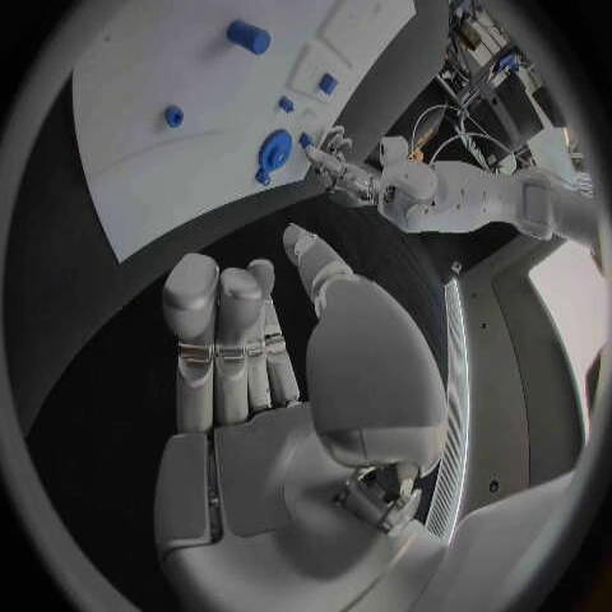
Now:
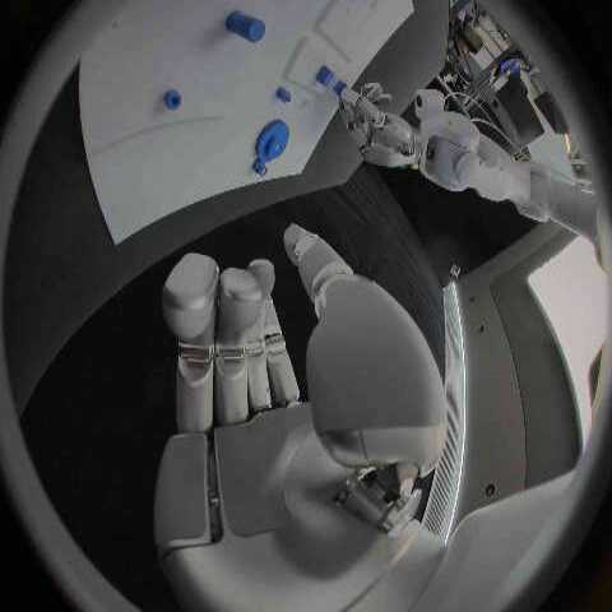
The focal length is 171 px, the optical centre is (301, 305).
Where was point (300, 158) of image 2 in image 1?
[302, 166]
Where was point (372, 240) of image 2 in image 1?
[373, 240]
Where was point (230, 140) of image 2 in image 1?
[232, 153]
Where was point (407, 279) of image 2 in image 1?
[408, 278]
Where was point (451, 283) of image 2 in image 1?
[453, 280]
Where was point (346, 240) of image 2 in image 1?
[347, 241]
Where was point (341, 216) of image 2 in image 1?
[341, 217]
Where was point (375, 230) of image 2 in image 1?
[375, 229]
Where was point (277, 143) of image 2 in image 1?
[280, 153]
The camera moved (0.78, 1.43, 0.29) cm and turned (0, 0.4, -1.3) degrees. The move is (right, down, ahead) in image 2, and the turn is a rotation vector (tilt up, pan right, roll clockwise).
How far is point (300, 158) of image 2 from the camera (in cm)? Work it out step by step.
Same point in image 1: (302, 166)
Lens distortion: too large to triangulate
Depth ~ 32.1 cm
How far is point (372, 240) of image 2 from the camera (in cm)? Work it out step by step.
Same point in image 1: (373, 240)
Lens distortion: too large to triangulate
Depth ~ 133.1 cm
